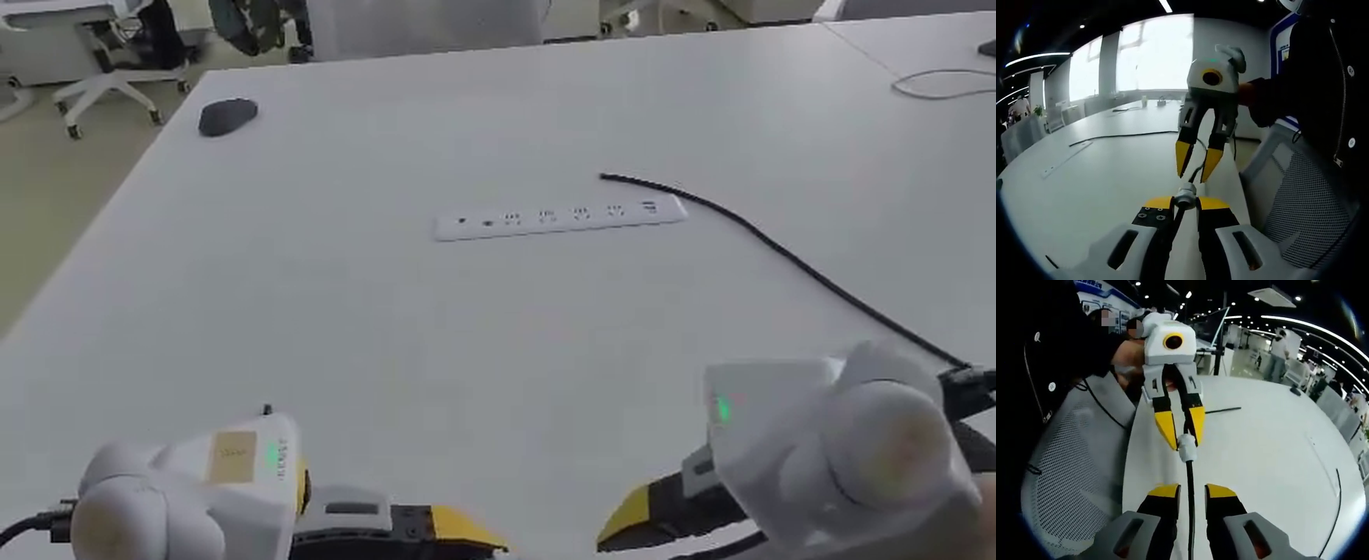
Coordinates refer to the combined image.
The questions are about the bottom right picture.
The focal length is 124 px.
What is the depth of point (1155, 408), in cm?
14.8
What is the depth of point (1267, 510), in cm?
15.4
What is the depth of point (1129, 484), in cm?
19.4
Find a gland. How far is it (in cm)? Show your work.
Position in the image: (1186, 445)
Opposite edges: (1185, 433), (1189, 460)
Size in the image = sqrt((1189 - 1185)^2 + (460 - 433)^2) = 27 px
True size ≈ 3.2 cm
Depth = focal length * true size / size in the image = 124 * 3.2 / 27 = 14.7 cm
